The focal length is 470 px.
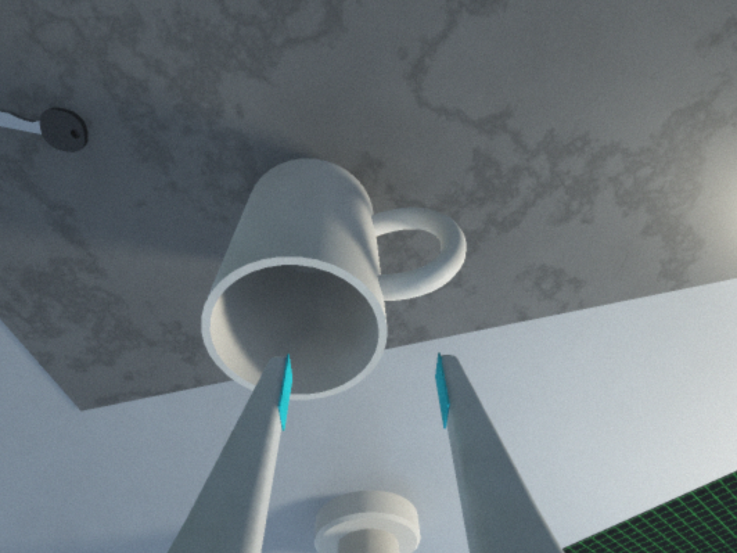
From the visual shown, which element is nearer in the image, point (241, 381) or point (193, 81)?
point (241, 381)

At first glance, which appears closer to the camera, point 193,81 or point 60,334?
point 193,81

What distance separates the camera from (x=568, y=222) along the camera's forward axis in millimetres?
251

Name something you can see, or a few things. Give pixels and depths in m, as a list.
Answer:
- key [47, 126]: 0.211 m
- mug [308, 300]: 0.234 m

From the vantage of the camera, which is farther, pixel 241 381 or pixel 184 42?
pixel 184 42

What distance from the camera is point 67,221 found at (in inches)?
9.40

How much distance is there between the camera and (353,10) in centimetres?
19.5

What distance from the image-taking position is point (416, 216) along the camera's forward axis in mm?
212

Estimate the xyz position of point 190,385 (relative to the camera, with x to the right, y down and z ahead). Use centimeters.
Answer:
(-11.7, 7.2, 30.3)

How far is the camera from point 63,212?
0.236 metres

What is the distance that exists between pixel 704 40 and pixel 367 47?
0.146 metres

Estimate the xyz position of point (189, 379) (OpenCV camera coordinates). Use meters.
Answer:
(-0.116, 0.067, 0.300)

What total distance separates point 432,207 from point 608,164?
0.293 feet

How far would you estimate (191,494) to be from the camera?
37.0 centimetres

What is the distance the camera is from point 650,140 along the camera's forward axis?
0.229m

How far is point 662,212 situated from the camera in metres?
0.251

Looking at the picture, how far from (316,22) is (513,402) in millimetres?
266

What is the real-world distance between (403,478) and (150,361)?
0.215m
